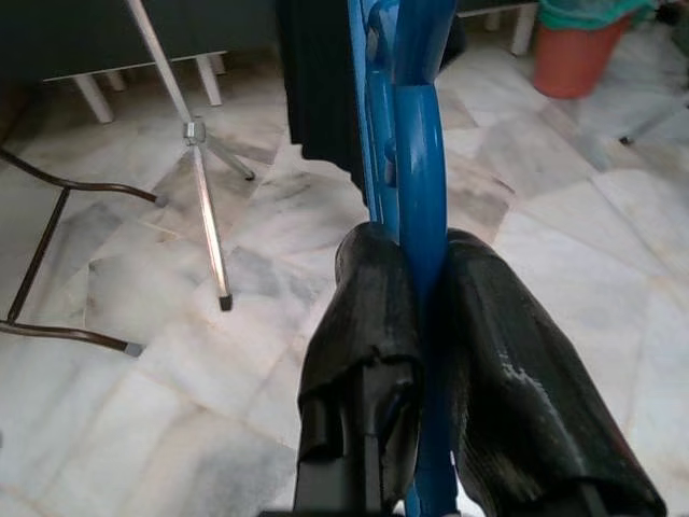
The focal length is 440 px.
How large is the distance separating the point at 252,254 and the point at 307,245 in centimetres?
13.3

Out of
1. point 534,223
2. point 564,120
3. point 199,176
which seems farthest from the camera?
point 564,120

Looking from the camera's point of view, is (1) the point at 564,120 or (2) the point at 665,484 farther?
(1) the point at 564,120

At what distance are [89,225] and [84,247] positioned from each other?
0.279 feet

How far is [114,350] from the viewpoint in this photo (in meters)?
0.896

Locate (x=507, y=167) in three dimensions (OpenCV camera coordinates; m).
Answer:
(0.432, -0.236, 1.171)

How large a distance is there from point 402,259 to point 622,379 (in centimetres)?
87.7

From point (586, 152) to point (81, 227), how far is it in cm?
138.9

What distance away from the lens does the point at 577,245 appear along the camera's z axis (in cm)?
97.1

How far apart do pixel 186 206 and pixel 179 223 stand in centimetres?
6.7

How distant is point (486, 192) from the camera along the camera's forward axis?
43.83 inches

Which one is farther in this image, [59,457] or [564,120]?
[564,120]

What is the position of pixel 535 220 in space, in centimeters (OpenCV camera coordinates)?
(44.7, -8.3, 103.1)

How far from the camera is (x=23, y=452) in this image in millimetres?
785

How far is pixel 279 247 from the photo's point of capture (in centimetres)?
104.9

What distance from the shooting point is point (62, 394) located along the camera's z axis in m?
0.846

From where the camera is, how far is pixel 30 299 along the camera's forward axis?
39.71 inches

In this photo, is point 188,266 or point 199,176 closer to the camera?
point 199,176

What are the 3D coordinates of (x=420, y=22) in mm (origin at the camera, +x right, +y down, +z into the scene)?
(10, -33, 61)

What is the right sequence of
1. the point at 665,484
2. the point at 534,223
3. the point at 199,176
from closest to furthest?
the point at 665,484
the point at 199,176
the point at 534,223

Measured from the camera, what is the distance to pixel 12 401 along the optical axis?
0.847 meters

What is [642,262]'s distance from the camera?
928mm

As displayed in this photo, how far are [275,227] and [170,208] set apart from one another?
1.054 feet
